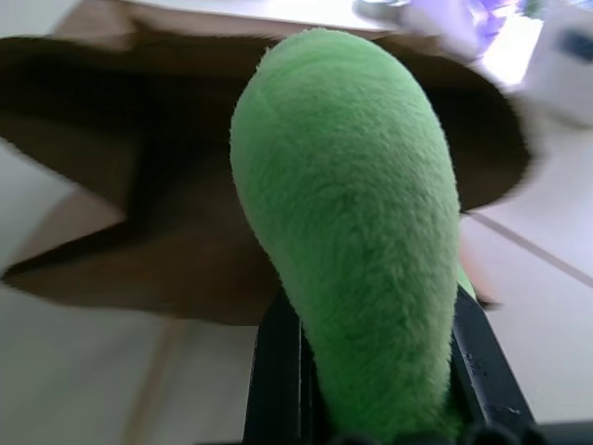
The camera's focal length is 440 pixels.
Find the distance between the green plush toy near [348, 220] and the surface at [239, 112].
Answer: 1.0 inches.
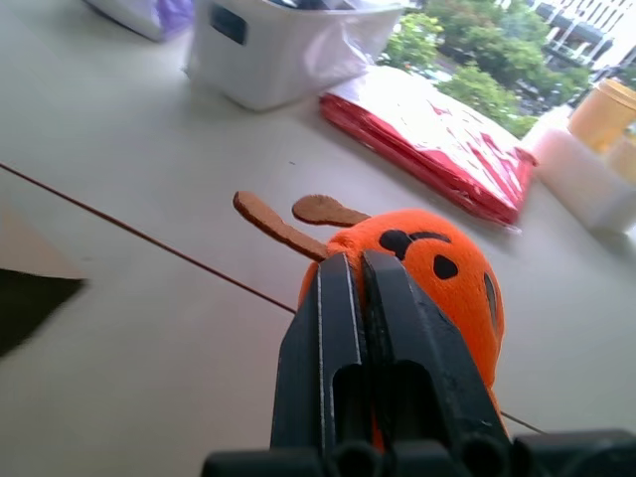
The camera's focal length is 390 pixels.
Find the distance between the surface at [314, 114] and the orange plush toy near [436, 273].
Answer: 11.8 inches.
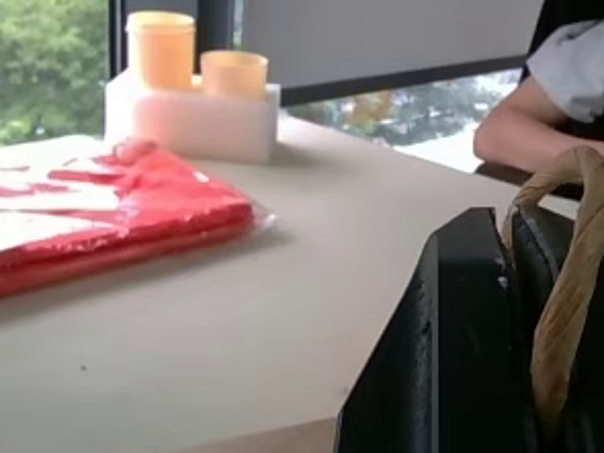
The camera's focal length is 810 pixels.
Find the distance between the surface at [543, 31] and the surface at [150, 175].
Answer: 30.9 inches.
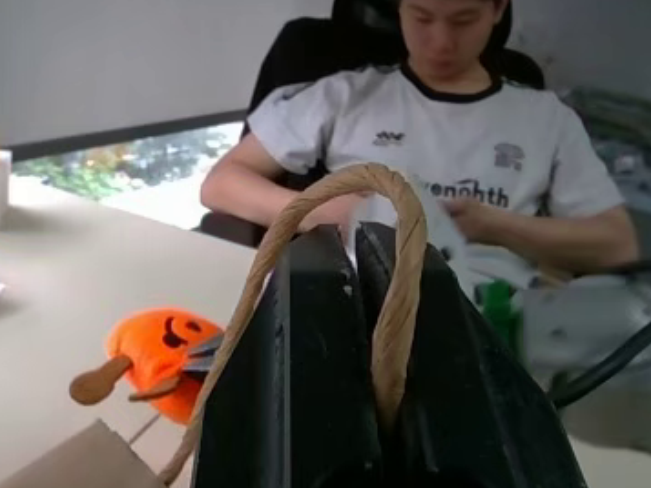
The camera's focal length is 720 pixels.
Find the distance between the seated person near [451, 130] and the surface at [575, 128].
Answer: 7.8 inches.
